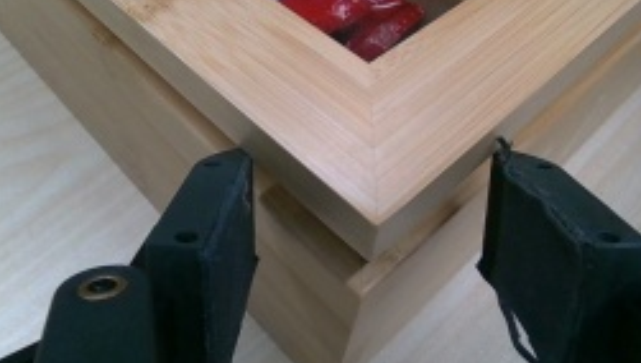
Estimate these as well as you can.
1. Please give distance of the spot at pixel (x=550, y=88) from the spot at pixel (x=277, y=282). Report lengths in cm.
6.7cm
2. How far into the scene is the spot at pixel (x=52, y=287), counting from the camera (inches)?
6.8in
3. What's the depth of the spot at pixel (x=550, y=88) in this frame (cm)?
9.7cm
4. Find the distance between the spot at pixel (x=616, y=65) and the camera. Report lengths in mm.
138mm
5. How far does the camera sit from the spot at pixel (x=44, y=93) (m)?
0.215m
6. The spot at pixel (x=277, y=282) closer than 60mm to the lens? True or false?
false
